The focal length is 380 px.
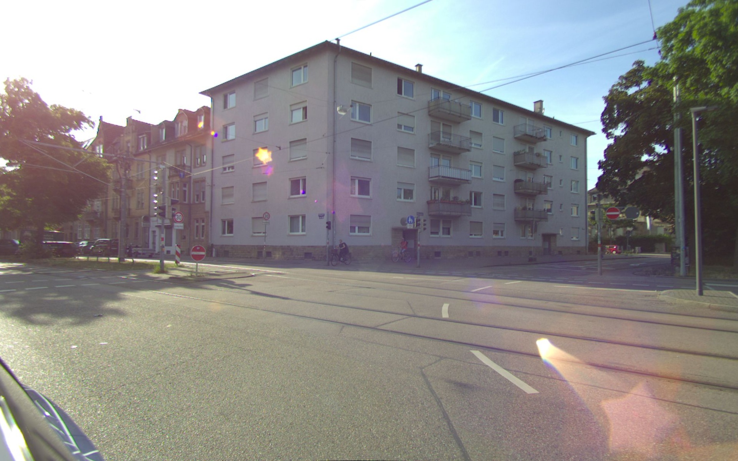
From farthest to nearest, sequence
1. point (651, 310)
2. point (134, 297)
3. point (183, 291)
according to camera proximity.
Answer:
point (183, 291)
point (134, 297)
point (651, 310)

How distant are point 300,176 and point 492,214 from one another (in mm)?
20117

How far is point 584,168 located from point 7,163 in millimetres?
57531

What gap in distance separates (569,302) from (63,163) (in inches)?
1223

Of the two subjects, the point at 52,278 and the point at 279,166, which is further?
the point at 279,166

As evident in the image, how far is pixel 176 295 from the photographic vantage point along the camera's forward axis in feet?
33.2

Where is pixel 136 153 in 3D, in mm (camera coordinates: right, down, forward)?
(-27294, -8830, 46198)

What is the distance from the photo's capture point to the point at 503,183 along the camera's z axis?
130 ft

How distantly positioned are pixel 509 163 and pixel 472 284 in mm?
31159

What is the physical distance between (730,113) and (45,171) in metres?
35.9

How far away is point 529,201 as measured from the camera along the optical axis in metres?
42.2

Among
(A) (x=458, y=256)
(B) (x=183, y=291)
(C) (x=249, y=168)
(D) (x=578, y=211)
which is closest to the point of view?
(B) (x=183, y=291)

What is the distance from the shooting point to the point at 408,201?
32574 mm

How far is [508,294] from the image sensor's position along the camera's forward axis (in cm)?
1036

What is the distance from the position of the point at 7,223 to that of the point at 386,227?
3278 centimetres

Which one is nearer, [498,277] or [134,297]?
[134,297]

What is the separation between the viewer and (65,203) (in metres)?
28.1

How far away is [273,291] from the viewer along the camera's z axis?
10.9 metres

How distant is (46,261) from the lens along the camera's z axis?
86.9ft

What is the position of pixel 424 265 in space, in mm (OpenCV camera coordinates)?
(4312, 2502, 26943)

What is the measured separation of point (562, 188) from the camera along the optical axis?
151 feet

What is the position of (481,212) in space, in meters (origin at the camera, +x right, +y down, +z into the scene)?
(11.61, -1.58, 37.61)

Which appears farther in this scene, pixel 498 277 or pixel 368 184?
pixel 368 184
